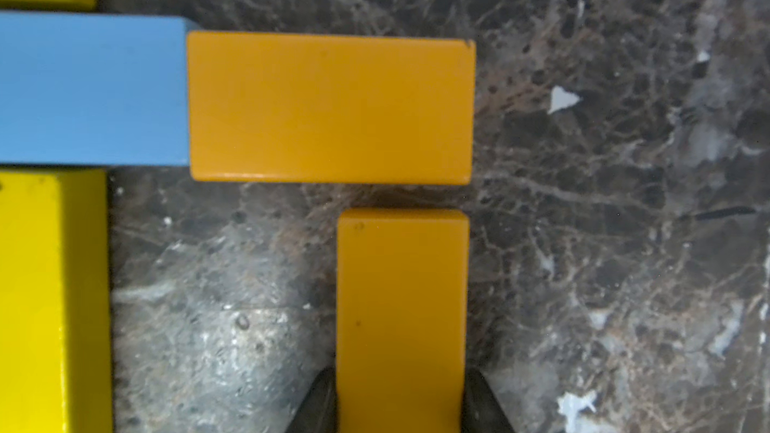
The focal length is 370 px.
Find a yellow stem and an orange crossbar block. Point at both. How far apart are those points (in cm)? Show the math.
Yellow stem: at (10, 317), depth ≈ 7.9 cm
Orange crossbar block: at (332, 108), depth ≈ 7.8 cm
Gap across the image ≈ 8.1 cm
Depth gap = 7.9 - 7.8 = 0.1 cm
Distance = sqrt(gap across the image^2 + depth gap^2) = sqrt(8.1^2 + 0.1^2) = 8.1 cm
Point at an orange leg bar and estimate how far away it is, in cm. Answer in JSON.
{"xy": [402, 289], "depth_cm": 8.1}
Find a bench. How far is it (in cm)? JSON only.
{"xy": [219, 346], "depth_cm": 9.7}
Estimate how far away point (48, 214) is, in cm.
7.7
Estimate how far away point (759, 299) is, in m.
0.103
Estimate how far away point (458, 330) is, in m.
0.083
